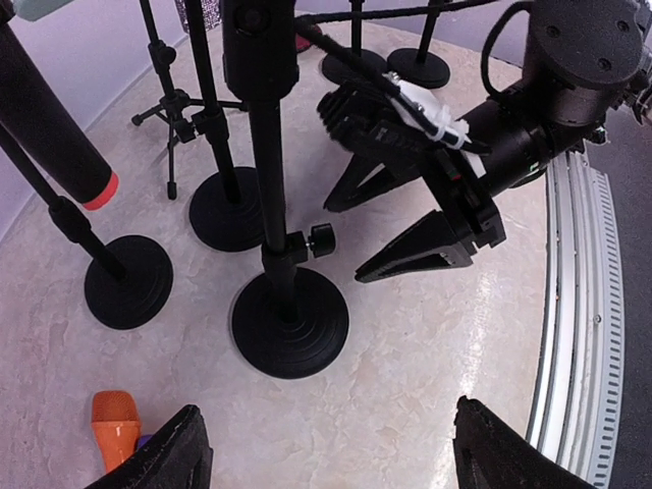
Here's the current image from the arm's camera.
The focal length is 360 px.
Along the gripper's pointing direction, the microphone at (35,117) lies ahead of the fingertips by 0.09m.
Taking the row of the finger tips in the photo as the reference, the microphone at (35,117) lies above it.
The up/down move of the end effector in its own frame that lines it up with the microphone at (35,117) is 0.09m up.
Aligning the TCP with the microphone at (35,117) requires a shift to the left.
